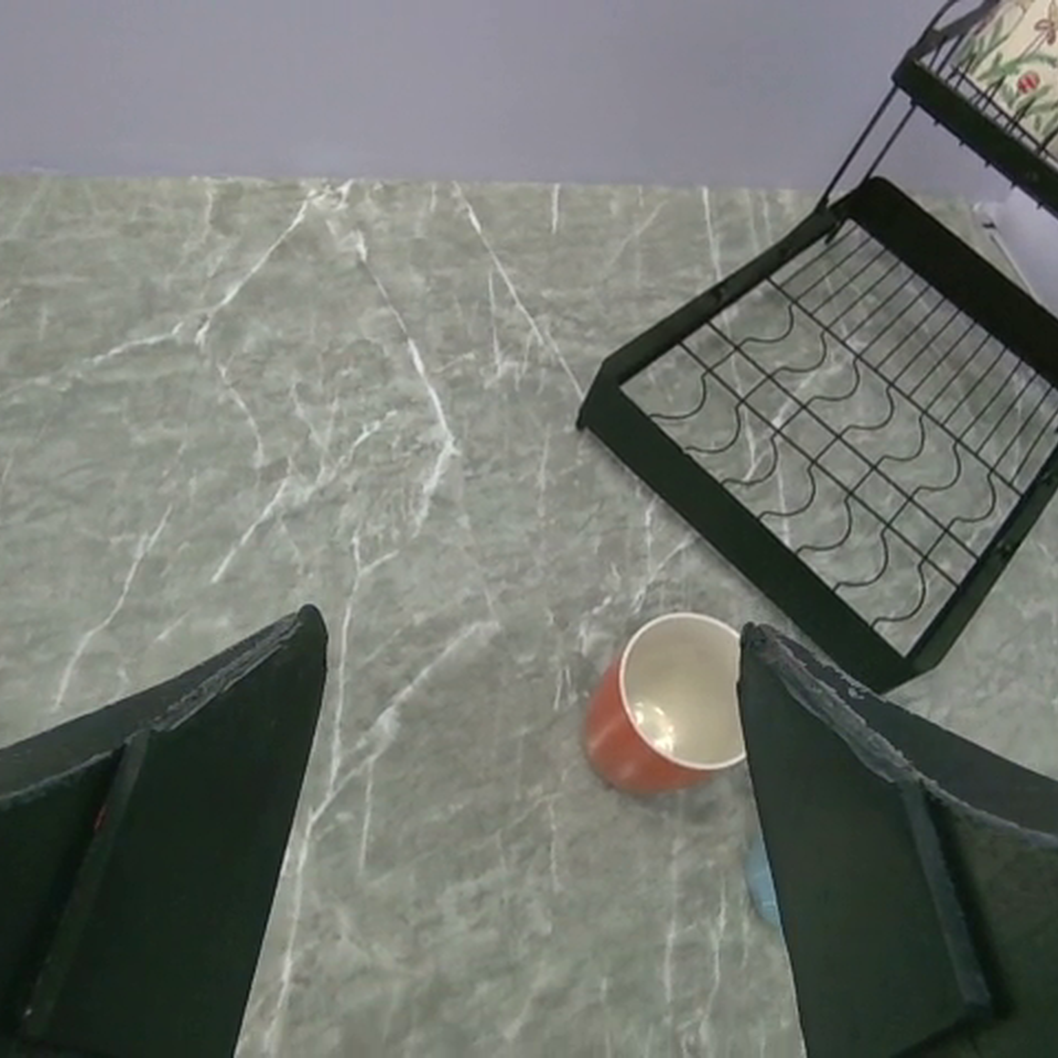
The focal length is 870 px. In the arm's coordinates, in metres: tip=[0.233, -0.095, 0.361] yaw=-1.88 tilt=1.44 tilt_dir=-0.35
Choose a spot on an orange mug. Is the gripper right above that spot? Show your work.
Orange mug: at (664, 710)
Where the gripper would land: (364, 913)
Gap right in the image: about 0.162 m
Gap up in the image: about 0.120 m
Image right, in the arm's axes = (cos(yaw), sin(yaw)) = (cos(-1.88), sin(-1.88)) = (-0.304, -0.953)
Image up, in the arm's axes = (-sin(yaw), cos(yaw)) = (0.953, -0.304)
Move = gap right * image right + gap up * image up = 0.162 * (-0.304, -0.953) + 0.120 * (0.953, -0.304) = (0.065, -0.191) m
New position = tip + move = (0.233, -0.095) + (0.065, -0.191) = (0.298, -0.286) m
Length of the move = sqrt(0.065^2 + (-0.191)^2) = 0.202 m
Lined up (within 0.02 m)? 0.202 >= 0.02, so no
